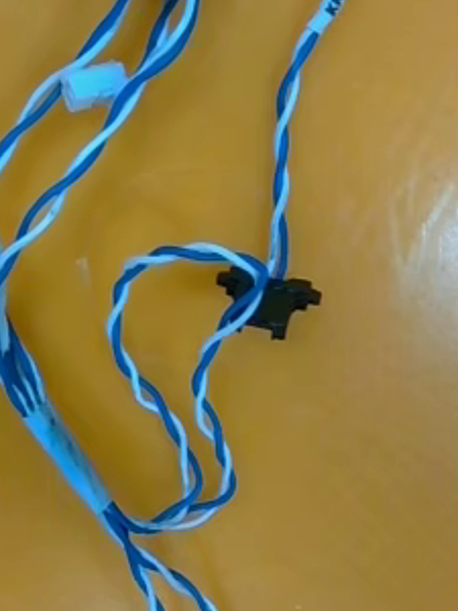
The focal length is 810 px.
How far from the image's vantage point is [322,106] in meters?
0.12

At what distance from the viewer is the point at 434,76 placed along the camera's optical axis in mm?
124

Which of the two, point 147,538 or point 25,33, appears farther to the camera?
point 147,538

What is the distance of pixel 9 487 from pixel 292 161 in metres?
0.07

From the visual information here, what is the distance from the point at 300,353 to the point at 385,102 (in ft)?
0.13

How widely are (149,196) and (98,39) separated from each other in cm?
2.4

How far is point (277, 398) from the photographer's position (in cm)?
13.6

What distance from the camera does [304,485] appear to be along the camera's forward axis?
0.14m

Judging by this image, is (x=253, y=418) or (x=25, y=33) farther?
(x=253, y=418)

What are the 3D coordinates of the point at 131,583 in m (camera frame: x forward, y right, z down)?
(0.143, -0.018, 0.050)

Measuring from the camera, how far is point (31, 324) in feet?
0.41

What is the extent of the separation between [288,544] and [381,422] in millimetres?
28

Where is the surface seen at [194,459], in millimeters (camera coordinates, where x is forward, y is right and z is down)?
(137, -6, 26)

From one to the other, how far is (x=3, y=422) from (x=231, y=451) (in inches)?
1.53

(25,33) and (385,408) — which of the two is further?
(385,408)

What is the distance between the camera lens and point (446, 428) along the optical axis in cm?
14.2

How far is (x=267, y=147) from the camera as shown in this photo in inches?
4.85

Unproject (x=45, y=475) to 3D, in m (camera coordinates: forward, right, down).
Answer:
(0.134, -0.031, 0.029)

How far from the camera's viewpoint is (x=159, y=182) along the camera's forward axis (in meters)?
0.12

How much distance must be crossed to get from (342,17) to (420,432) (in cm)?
6.9

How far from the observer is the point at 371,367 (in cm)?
13.7
